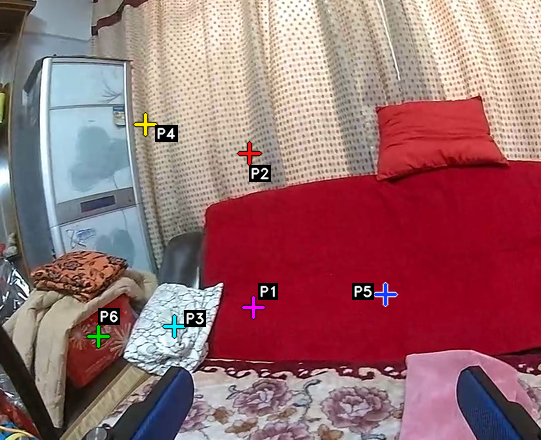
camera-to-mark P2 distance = 1.307 m.
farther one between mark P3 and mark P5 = Mark P3.
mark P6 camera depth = 0.789 m.
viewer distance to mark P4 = 1.459 m.
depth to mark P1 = 0.939 m.
